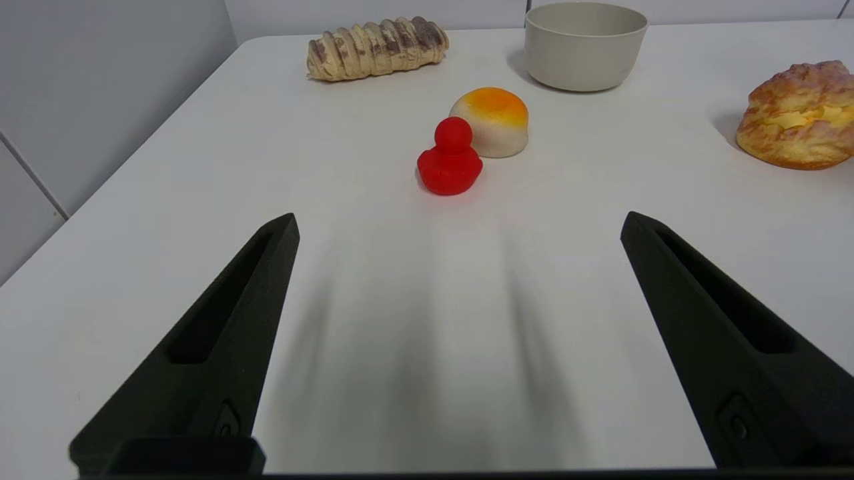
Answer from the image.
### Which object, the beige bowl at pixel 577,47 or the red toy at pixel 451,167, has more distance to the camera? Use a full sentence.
In terms of distance to the camera, between the beige bowl at pixel 577,47 and the red toy at pixel 451,167 the larger belongs to the beige bowl.

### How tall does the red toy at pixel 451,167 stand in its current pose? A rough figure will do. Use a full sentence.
The red toy at pixel 451,167 rises 4 cm from the table.

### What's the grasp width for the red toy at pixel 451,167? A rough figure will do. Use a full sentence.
The estimated width of the red toy at pixel 451,167 is 4 cm.

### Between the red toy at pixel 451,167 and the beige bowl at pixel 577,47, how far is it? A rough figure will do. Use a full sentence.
The beige bowl at pixel 577,47 and the red toy at pixel 451,167 are 19 cm apart.

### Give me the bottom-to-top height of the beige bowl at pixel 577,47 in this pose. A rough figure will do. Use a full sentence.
The beige bowl at pixel 577,47 rises 6 cm from the table.

